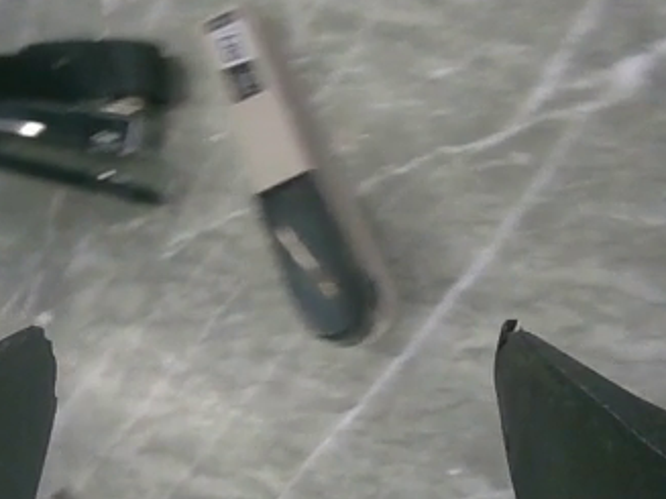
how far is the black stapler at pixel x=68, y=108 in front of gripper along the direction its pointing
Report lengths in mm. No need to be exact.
approximately 189 millimeters
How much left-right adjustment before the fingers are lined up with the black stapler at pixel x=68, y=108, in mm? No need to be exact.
left 99 millimeters
